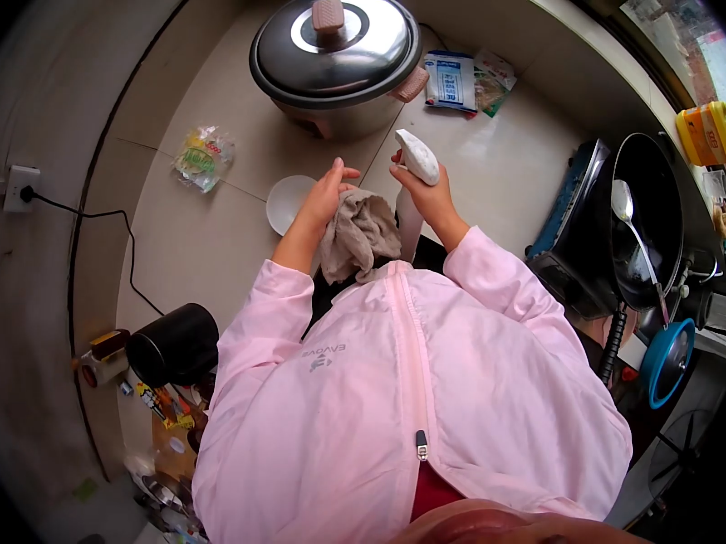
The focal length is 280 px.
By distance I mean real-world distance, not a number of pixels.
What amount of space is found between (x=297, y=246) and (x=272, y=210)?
0.701 feet

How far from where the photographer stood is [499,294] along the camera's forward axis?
0.323m

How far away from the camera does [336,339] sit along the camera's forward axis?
238mm

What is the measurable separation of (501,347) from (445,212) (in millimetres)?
203

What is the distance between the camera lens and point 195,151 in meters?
0.521

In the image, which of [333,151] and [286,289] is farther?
[333,151]

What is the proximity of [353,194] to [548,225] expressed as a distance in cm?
44.7

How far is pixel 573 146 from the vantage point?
49.3 cm

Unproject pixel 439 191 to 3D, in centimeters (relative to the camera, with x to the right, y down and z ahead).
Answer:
(10.4, -10.9, 35.4)

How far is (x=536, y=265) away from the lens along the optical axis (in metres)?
0.516

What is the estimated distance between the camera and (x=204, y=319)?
0.609 metres

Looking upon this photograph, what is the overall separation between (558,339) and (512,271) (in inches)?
4.47

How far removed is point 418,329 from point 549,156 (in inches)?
22.95

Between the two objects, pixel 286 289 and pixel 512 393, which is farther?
pixel 286 289

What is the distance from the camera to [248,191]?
57.5cm

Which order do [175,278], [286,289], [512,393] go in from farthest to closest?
[175,278] > [286,289] > [512,393]

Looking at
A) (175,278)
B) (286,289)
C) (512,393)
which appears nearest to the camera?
(512,393)

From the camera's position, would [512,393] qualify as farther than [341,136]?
No

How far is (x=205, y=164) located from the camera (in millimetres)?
530

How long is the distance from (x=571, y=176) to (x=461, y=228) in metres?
0.421

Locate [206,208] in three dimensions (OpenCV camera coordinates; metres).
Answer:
(-0.372, -0.148, 0.571)

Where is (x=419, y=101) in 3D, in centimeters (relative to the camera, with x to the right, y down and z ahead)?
(12.3, -37.3, 52.0)

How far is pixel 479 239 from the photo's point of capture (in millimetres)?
353
